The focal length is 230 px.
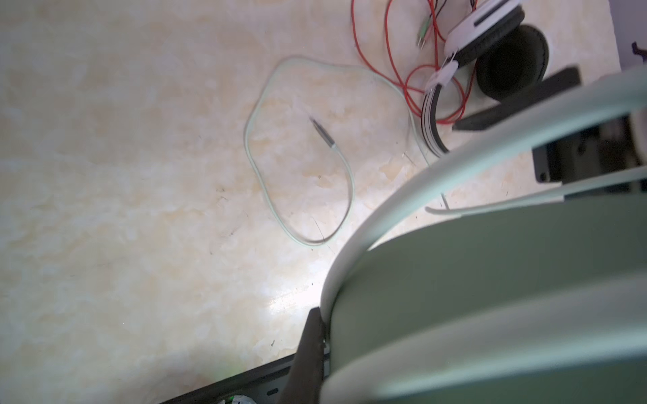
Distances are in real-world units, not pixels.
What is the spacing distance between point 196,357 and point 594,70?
86.2 cm

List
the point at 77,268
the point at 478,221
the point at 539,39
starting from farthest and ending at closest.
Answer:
the point at 539,39 → the point at 77,268 → the point at 478,221

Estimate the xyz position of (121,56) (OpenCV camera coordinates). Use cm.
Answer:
(-27.2, -16.6, 29.8)

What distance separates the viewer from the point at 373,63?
366mm

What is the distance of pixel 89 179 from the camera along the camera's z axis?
0.945 feet

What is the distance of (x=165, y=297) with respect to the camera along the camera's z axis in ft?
0.992

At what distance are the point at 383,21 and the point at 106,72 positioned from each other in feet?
1.326

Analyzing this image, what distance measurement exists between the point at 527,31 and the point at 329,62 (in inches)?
10.91

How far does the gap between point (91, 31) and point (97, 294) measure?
317mm

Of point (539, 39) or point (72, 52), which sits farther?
point (539, 39)

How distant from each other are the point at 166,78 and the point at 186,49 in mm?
46

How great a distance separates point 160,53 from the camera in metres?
0.307

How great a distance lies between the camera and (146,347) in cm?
29.7

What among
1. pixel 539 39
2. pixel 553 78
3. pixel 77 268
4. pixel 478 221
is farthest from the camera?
pixel 539 39

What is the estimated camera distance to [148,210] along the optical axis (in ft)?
0.985

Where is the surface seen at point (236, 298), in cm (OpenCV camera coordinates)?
(-12.8, 14.1, 32.0)

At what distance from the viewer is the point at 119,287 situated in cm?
29.2

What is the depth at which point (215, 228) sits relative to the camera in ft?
1.037

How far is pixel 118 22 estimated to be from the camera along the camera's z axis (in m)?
0.298

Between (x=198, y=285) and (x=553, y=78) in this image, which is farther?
(x=198, y=285)

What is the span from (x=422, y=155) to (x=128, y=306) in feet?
1.542

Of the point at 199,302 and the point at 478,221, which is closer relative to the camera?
the point at 478,221

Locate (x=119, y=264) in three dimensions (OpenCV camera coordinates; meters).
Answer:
(-0.269, 0.088, 0.293)
